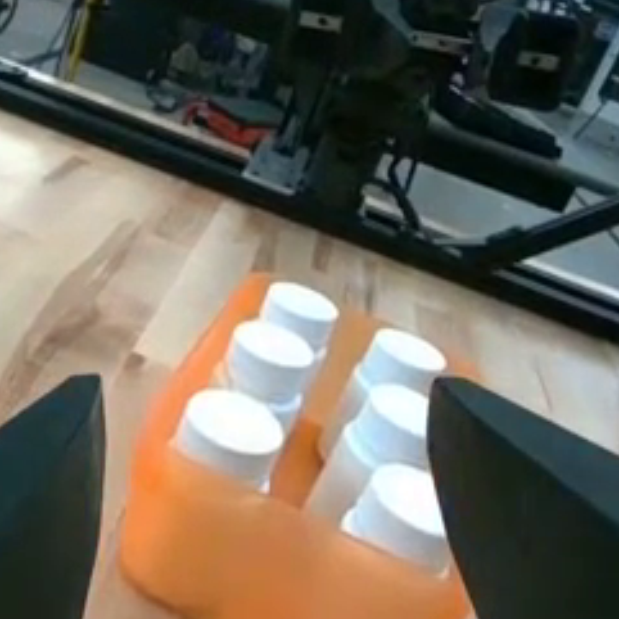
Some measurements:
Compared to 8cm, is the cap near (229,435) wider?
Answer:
No
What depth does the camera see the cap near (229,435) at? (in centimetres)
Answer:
Its depth is about 28.4cm.
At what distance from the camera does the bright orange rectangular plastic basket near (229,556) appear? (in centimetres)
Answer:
Its depth is about 28.5cm.
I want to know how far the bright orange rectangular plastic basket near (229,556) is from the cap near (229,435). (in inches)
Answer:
I get 1.6in.
